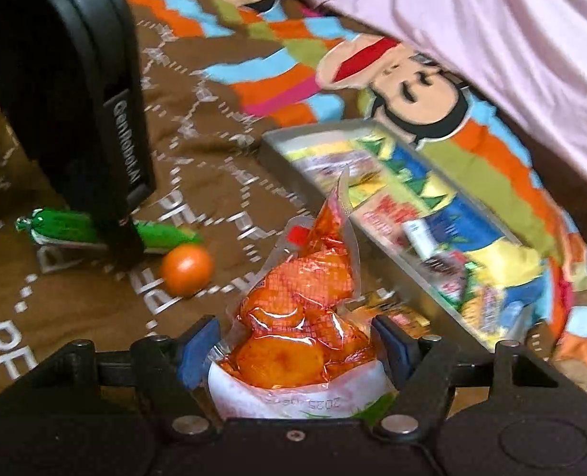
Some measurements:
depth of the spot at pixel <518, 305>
Roughly 36.7 cm
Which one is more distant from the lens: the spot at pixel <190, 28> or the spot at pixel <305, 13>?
The spot at pixel <305, 13>
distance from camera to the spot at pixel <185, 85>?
Roughly 39.3 cm
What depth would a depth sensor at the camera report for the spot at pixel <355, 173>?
Roughly 41.7 cm
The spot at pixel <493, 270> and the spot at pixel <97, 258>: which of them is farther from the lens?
The spot at pixel <493, 270>
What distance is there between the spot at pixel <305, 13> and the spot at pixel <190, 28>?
Roughly 44.9 cm
